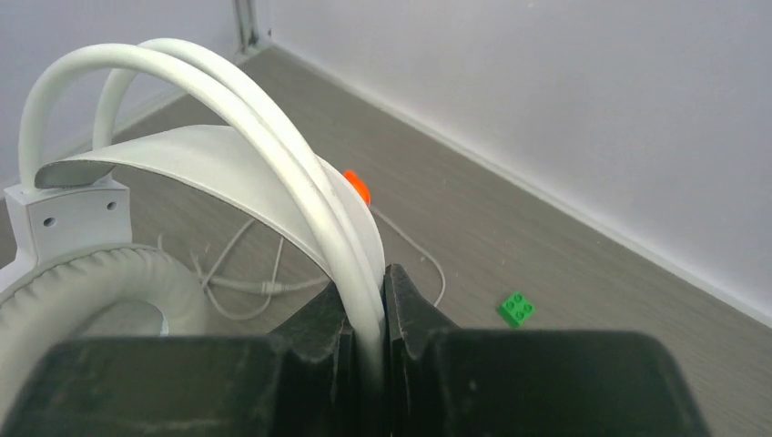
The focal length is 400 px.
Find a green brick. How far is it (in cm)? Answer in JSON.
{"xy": [515, 309], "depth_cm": 47.8}
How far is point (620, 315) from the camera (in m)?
0.515
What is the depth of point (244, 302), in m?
0.454
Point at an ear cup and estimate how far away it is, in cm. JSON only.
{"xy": [73, 289], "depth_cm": 16.2}
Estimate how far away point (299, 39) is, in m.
0.721
